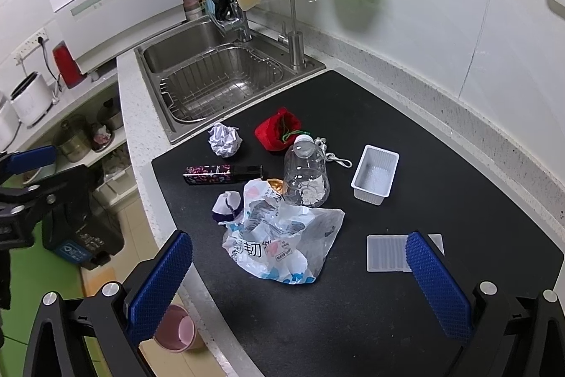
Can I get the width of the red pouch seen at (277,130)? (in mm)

74 mm.

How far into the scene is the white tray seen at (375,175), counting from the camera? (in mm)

383 mm.

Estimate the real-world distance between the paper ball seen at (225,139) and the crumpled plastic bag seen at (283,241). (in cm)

19.5 cm.

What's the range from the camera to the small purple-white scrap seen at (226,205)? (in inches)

12.9 in.

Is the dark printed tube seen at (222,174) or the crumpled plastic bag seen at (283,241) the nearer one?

The crumpled plastic bag.

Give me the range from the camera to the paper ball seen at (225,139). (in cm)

38.8 cm.

